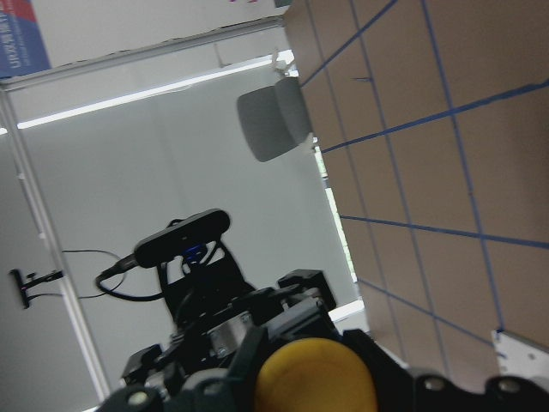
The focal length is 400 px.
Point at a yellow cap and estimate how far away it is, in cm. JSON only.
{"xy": [314, 373], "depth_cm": 12.2}
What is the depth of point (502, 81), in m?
0.591
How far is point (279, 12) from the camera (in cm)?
148.3
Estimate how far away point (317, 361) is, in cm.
12.4
